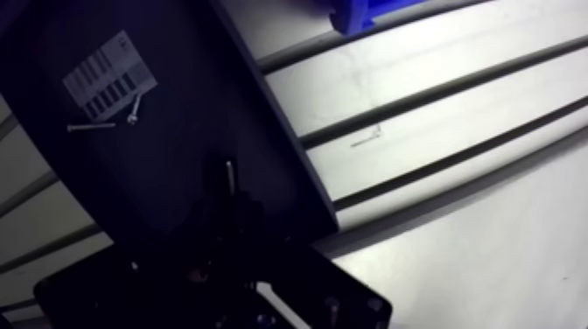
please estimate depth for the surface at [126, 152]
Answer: 18.1cm
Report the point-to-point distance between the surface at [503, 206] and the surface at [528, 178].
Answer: 2.9cm
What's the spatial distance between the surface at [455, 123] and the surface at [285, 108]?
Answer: 10.7cm
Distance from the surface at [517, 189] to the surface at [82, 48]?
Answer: 30.1cm
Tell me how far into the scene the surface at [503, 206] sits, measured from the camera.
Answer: 21.6cm
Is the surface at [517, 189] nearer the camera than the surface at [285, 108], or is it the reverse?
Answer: the surface at [285, 108]
